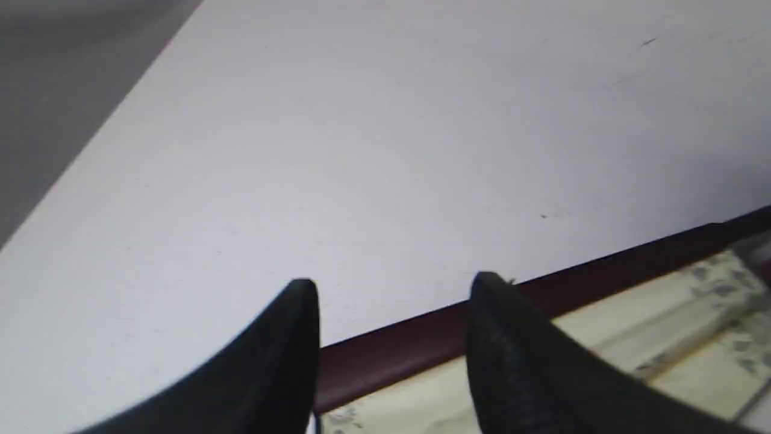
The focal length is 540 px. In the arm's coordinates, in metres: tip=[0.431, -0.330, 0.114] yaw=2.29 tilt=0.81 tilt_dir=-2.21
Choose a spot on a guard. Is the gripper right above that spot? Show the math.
Guard: pixel (421, 344)
Where the gripper would land: (448, 382)
Gap right in the picture ~ -0.012 m
Gap up in the picture ~ 0.017 m
Picture right, in the arm's axes = (cos(yaw), sin(yaw)) = (cos(2.29), sin(2.29)) = (-0.659, 0.752)
Picture up, in the arm's axes = (-sin(yaw), cos(yaw)) = (-0.752, -0.659)
Move = gap right * picture right + gap up * picture up = -0.012 * (-0.659, 0.752) + 0.017 * (-0.752, -0.659) = (-0.005, -0.020) m
Goal = tip + move = (0.431, -0.330) + (-0.005, -0.020) = (0.426, -0.350) m
Distance to move = sqrt((-0.005)**2 + (-0.020)**2) = 0.021 m
Lined up (within 0.02 m)? 0.021 >= 0.02, so no
